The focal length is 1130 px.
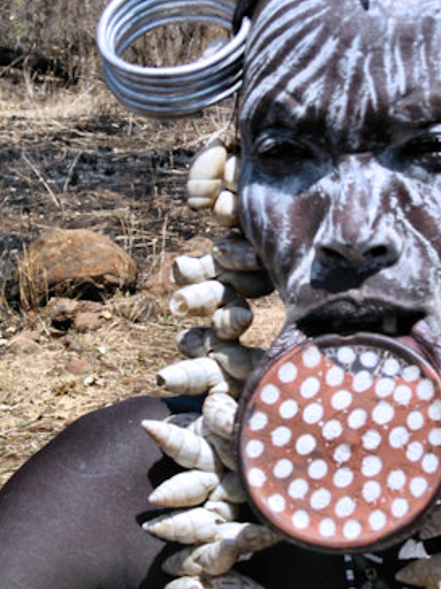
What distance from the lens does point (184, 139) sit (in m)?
8.47

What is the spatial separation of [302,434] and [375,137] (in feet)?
1.18

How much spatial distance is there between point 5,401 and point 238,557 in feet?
10.3

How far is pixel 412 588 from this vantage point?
144 centimetres

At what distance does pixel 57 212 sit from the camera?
664 cm

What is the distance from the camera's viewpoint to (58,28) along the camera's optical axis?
11.4 meters

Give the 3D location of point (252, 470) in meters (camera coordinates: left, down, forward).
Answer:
(-0.04, 0.20, 1.30)

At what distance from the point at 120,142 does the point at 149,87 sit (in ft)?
22.9

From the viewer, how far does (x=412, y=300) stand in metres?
1.31

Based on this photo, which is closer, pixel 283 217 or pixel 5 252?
pixel 283 217

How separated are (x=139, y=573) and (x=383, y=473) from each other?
0.43 metres

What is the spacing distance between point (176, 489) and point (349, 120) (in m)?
0.51

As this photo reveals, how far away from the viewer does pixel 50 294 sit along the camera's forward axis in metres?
5.21

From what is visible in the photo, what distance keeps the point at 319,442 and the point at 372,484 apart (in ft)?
0.25

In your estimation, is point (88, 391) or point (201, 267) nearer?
point (201, 267)

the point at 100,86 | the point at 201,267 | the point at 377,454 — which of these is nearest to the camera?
the point at 377,454

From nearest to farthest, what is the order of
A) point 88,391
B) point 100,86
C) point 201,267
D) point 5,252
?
point 201,267 < point 88,391 < point 5,252 < point 100,86

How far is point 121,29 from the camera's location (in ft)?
5.38

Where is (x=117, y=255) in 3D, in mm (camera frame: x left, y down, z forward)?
(491, -184, 5371)

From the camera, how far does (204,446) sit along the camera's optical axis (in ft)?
4.80

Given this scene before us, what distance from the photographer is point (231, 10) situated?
162 cm

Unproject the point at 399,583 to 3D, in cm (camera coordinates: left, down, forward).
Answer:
(-23, 37, 145)

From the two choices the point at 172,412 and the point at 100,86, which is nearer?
the point at 172,412
